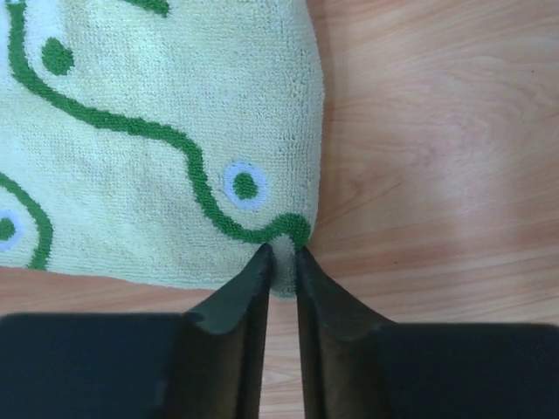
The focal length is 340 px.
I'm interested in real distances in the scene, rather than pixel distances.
Straight-line distance, pixel x=392, y=241 to pixel x=32, y=243: 17.1 cm.
From where the picture was taken, pixel x=392, y=241 is about 14.2 cm away.
The z-distance from the camera to pixel x=465, y=180 is 13.0 cm.
From pixel x=478, y=138 to pixel x=329, y=373 it is 11.1 cm.
